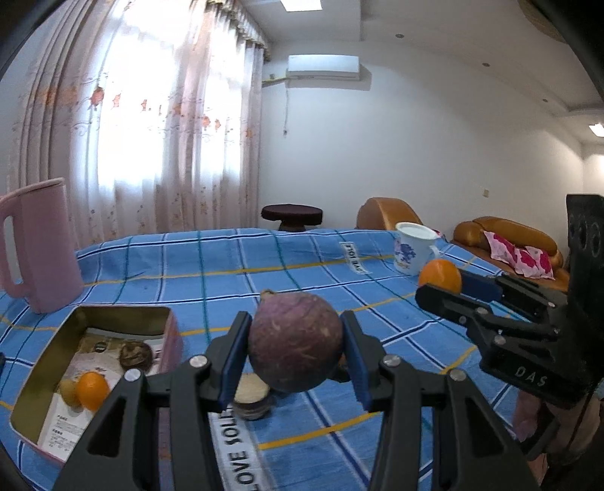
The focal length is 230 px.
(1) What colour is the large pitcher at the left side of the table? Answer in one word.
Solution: Pink
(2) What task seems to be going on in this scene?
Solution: Grippers seem to be picking up fruit or similar round items, perhaps to sort them into or out of a box.
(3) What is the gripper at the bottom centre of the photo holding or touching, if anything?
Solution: It seems to be holding a round, dark purplish-brown object between its two black fingers.
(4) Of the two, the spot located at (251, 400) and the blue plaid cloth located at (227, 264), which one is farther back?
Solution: the blue plaid cloth
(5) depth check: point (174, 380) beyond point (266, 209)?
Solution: nope
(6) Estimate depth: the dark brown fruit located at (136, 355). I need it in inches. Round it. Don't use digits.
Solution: seven inches
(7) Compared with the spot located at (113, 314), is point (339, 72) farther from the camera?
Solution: yep
